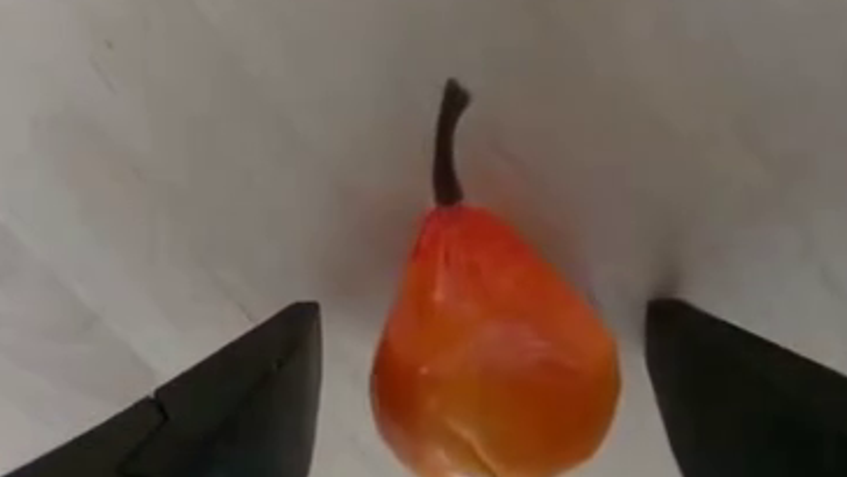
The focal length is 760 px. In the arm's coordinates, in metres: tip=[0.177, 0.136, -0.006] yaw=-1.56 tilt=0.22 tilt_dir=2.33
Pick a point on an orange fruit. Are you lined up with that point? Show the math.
Orange fruit: at (496, 357)
Going straight down, the gripper lands at: (482, 330)
Gap right in the image ≈ 0.002 m
Gap up in the image ≈ 0.013 m (measured in the arm's xy plane; from this camera angle, the point appears below the landing spot)
Image right, in the arm's axes = (cos(yaw), sin(yaw)) = (cos(-1.56), sin(-1.56)) = (0.011, -1.000)
Image up, in the arm's axes = (-sin(yaw), cos(yaw)) = (1.000, 0.011)
Move = gap right · image right + gap up · image up = 0.002 · (0.011, -1.000) + 0.013 · (1.000, 0.011) = (0.013, -0.002) m
Goal = tip + move = (0.177, 0.136) + (0.013, -0.002) = (0.190, 0.134) m
Distance to move = √(0.013² + (-0.002)²) = 0.013 m
Lined up (within 0.02 m)? 0.013 < 0.02, so yes
